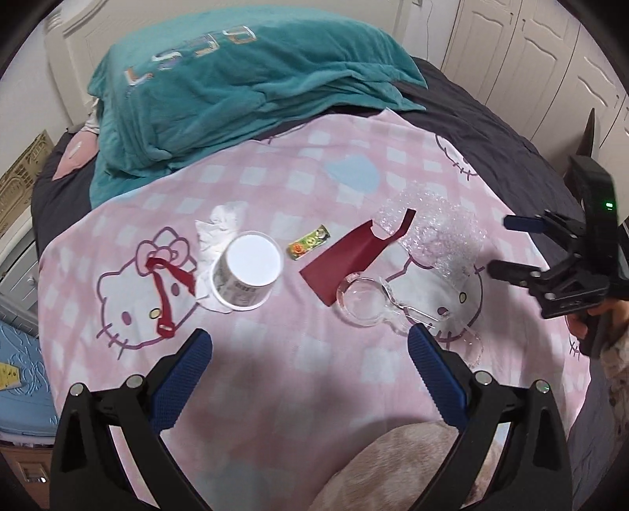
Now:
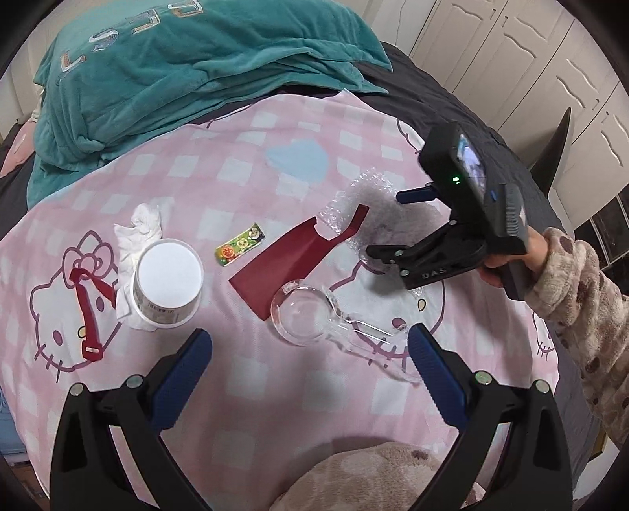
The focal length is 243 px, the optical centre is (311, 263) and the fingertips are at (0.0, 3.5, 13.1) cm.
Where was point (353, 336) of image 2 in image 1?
[405, 320]
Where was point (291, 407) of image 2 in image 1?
[349, 382]
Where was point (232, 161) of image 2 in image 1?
[296, 173]
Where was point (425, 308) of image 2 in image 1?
[466, 301]
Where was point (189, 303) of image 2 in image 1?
[271, 284]
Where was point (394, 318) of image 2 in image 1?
[439, 307]
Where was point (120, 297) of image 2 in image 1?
[199, 282]
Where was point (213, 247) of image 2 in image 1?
[285, 244]
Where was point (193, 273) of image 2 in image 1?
[274, 261]
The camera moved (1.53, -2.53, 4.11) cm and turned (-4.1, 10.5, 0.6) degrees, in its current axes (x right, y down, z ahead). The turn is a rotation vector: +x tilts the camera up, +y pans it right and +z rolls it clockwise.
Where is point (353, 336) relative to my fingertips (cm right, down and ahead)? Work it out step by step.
In image 1: (405, 320)
Lens distortion: small
With the camera's turn undone = (405, 320) rotated by (4.1, -10.5, -0.6) degrees = (356, 299)
Shift in y = 299 - 336 = -37 px
Pixels from centre = 299 - 263 = 36 px
Depth = (focal length * move down - pixels from centre * move ahead) / shift = (243 * (-2.53) - 36 * 4.11) / (-37) = (-614.79 - 147.96) / (-37) = -762.75 / (-37) = 20.6 cm
Right of the camera: about 3.8 cm
Down from the camera: about 6.4 cm
From the fingertips = (right, down, depth) - fingertips = (3.8, 6.4, 20.6) - (0.0, 3.5, 13.1) = (3.8, 2.9, 7.5) cm
Between the fingers? no
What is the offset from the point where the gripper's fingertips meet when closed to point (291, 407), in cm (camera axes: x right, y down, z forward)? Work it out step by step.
In image 1: (349, 382)
Lens distortion: too large to triangulate
Depth: about 17.8 cm
Right of the camera: about -1.7 cm
Down from the camera: about 12.1 cm
From the fingertips = (right, down, depth) - fingertips = (-1.7, 12.1, 17.8) - (0.0, 3.5, 13.1) = (-1.7, 8.6, 4.7) cm
Between the fingers? no
